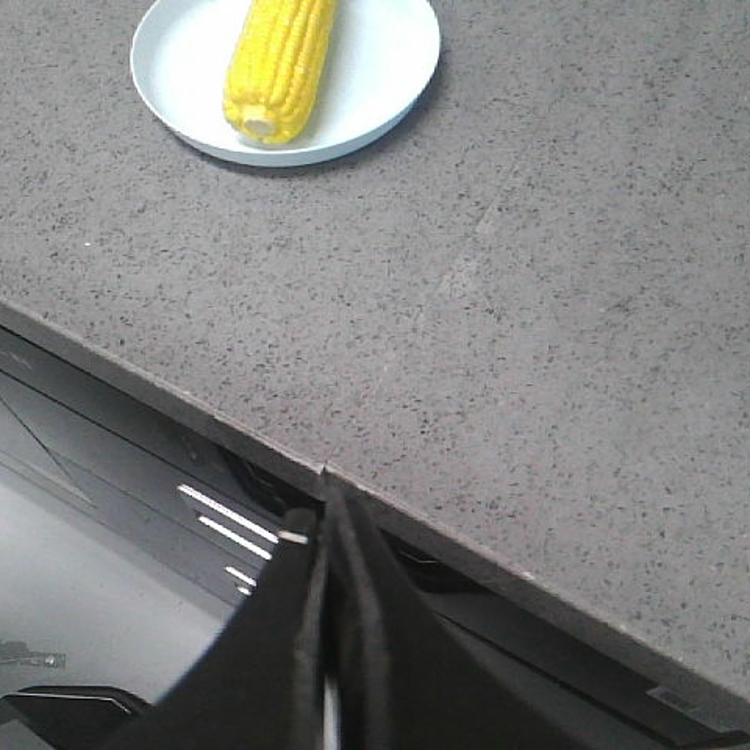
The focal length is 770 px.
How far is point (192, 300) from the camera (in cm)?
39.5
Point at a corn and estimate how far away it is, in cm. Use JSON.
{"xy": [277, 66], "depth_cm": 41.3}
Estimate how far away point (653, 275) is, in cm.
38.8
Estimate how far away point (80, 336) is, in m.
0.39
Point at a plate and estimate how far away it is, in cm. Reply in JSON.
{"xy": [385, 39], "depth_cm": 48.2}
